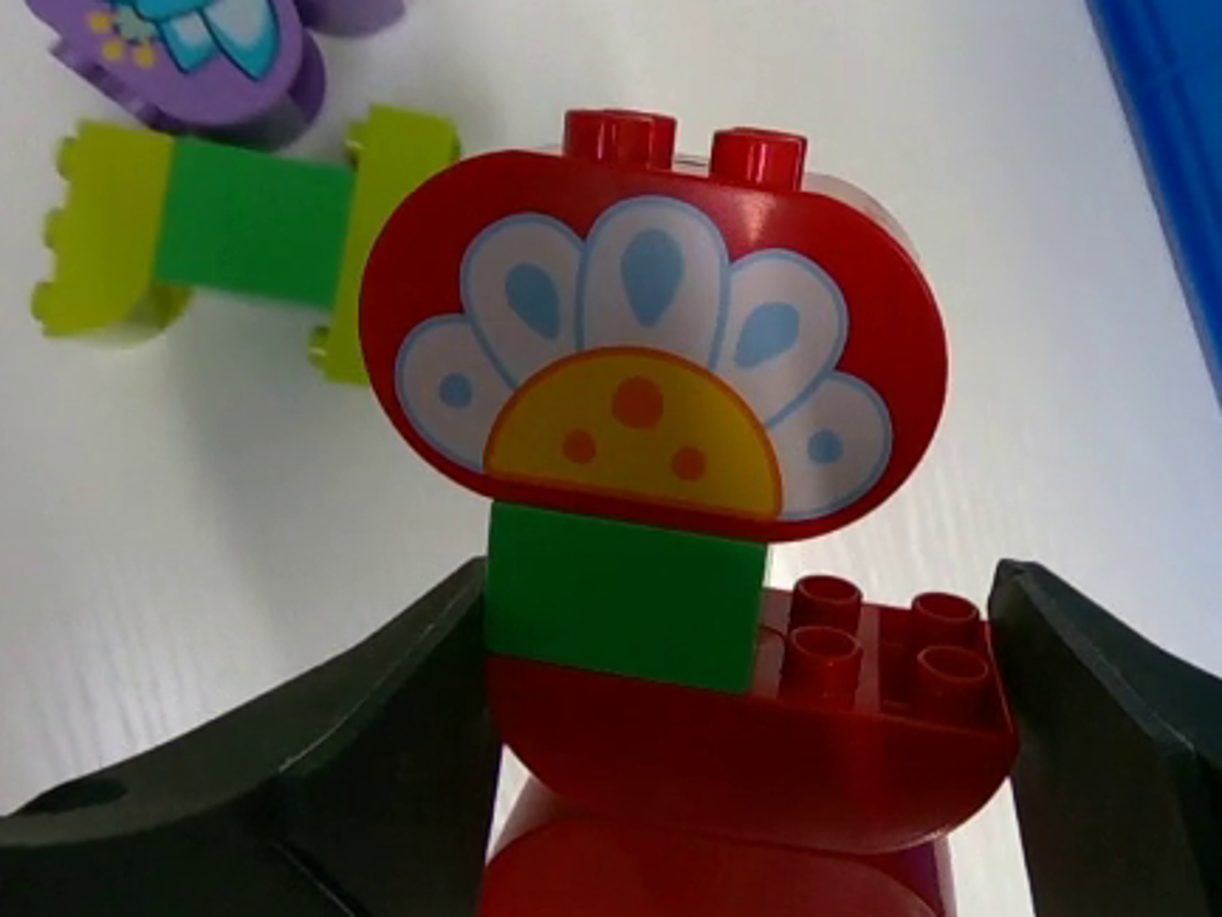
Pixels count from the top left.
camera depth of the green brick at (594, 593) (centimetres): 12
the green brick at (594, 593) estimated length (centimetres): 3
